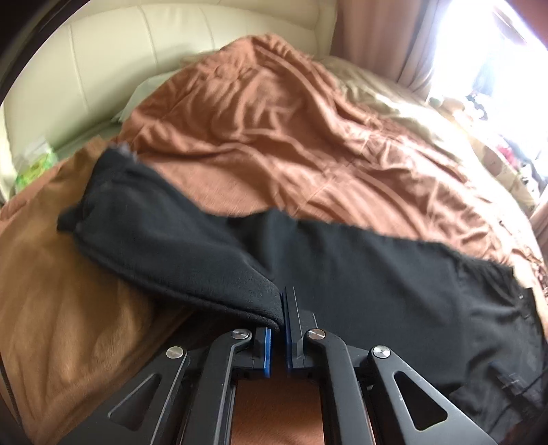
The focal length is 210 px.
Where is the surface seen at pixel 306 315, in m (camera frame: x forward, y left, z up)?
(0.096, -0.015, -0.037)

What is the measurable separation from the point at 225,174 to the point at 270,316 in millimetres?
252

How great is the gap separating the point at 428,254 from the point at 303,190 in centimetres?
20.8

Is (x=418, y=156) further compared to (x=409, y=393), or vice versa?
(x=418, y=156)

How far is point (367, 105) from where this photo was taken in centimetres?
56.5

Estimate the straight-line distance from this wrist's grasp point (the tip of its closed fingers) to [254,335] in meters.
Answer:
0.048

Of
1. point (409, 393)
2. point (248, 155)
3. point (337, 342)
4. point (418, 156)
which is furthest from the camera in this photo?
point (418, 156)

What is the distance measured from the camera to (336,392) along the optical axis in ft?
0.155

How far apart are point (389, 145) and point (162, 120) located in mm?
492

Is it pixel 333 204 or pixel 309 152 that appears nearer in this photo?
pixel 333 204

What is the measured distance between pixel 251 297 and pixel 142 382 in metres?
0.062

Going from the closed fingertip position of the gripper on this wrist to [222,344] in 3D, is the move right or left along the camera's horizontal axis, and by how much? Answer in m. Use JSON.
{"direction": "left", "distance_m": 0.020}

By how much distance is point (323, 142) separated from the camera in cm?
38.5

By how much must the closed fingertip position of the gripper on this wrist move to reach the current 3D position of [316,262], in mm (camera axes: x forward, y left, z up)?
(77, -42, 10)

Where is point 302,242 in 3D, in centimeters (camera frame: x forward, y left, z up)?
(22.2, -2.9, -0.5)

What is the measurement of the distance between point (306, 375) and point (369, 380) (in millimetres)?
25

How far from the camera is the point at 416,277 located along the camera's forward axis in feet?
0.694

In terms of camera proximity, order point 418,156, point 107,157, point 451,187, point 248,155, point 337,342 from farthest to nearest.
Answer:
point 418,156
point 451,187
point 248,155
point 107,157
point 337,342

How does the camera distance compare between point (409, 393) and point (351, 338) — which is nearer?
point (409, 393)

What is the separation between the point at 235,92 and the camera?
12.77 inches

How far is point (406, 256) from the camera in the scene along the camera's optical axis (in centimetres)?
23.6

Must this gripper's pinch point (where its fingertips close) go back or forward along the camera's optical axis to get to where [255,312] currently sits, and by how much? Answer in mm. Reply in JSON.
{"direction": "back", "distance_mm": 39}

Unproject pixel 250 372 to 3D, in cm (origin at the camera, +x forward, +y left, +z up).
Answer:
(6.6, 0.9, -4.9)

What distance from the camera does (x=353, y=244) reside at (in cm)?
23.3

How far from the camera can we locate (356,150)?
38.3cm

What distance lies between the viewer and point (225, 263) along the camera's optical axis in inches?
4.18

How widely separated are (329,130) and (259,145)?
0.496 ft
